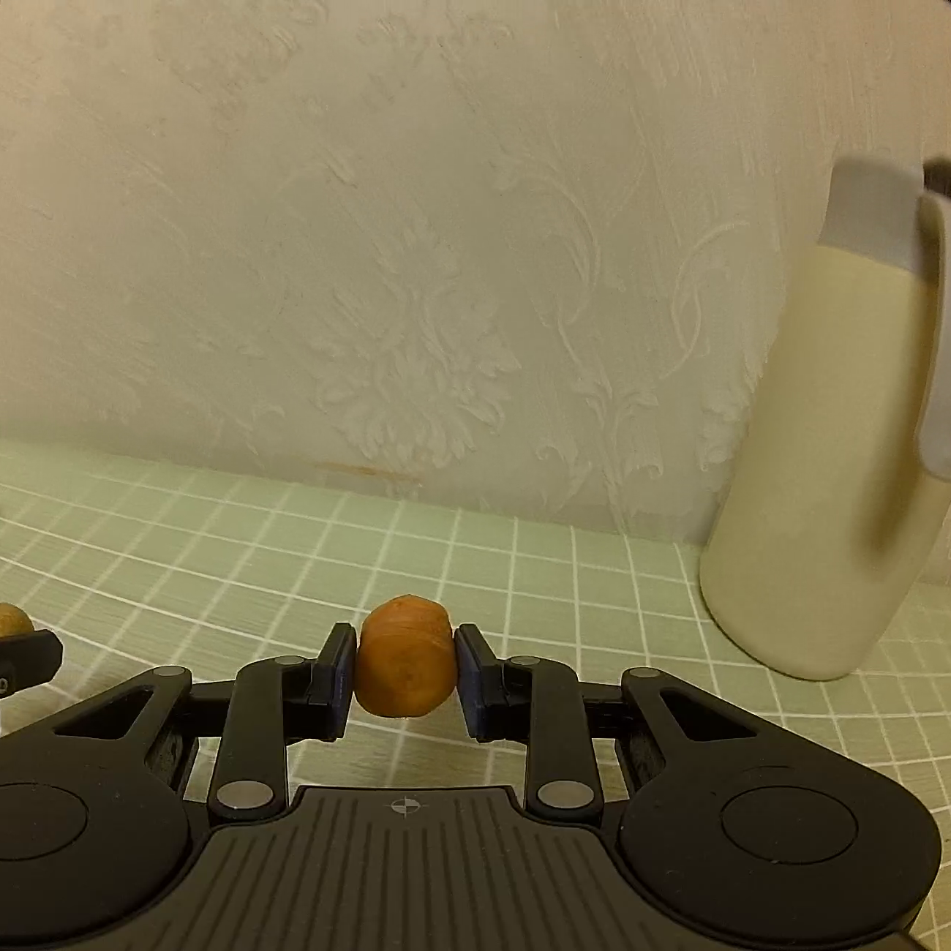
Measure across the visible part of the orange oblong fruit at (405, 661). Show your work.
Real span ≈ 3.2 cm
Edge pixels: (405, 595), (405, 716)
Span in pixels = 716 − 595 = 121 px
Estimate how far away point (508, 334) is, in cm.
32.6
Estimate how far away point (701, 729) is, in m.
0.074
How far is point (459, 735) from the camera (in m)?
0.217
